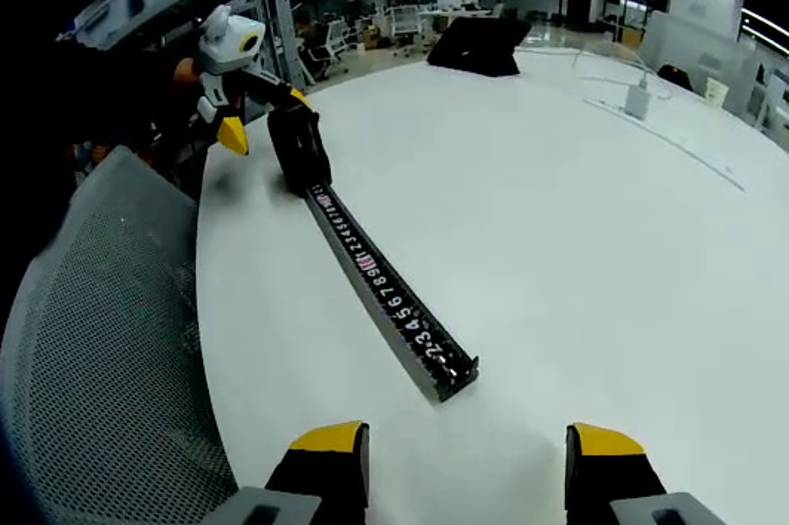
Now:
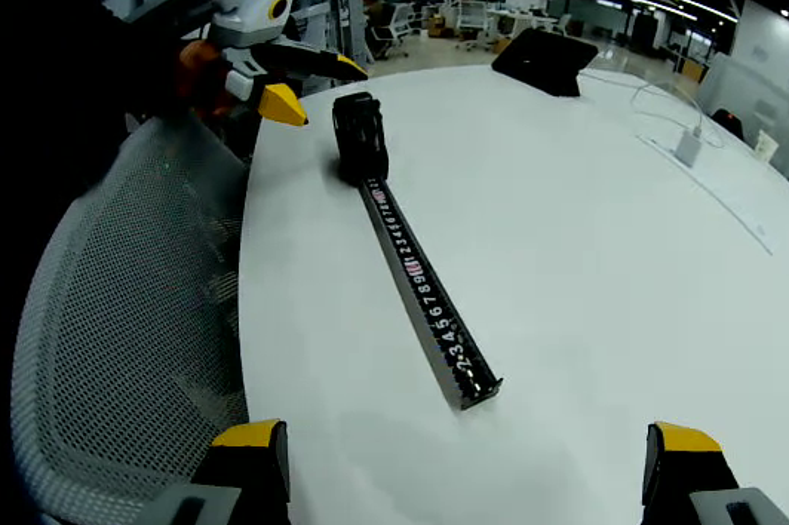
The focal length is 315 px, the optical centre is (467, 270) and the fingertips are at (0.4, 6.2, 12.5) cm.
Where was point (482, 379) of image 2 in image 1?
[456, 363]
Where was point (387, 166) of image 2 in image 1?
[329, 170]
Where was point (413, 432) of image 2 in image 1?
[390, 433]
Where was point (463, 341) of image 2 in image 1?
[429, 327]
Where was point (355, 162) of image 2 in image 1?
[296, 172]
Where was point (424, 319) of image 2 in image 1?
[384, 311]
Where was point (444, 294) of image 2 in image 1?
[401, 282]
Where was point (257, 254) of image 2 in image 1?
[213, 277]
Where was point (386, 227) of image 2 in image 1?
[333, 228]
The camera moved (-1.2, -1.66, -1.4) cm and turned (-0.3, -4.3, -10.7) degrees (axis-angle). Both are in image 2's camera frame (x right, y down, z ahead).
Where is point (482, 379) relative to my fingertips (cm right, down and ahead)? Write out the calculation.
Match in image 1: (456, 363)
Lens distortion: too large to triangulate
Depth: about 16.9 cm
Right of the camera: about 0.8 cm
Down from the camera: about 6.1 cm
From the fingertips = (right, down, depth) - fingertips = (0.8, 6.1, 16.9) - (0.4, 6.2, 12.5) = (0.4, -0.1, 4.4) cm
Between the fingers? no
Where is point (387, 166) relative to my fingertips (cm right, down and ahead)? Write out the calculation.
Match in image 1: (329, 170)
Lens distortion: too large to triangulate
Depth: about 30.3 cm
Right of the camera: about -8.2 cm
Down from the camera: about -10.6 cm
From the fingertips = (right, down, depth) - fingertips = (-8.2, -10.6, 30.3) - (0.4, 6.2, 12.5) = (-8.6, -16.8, 17.8) cm
Between the fingers? no
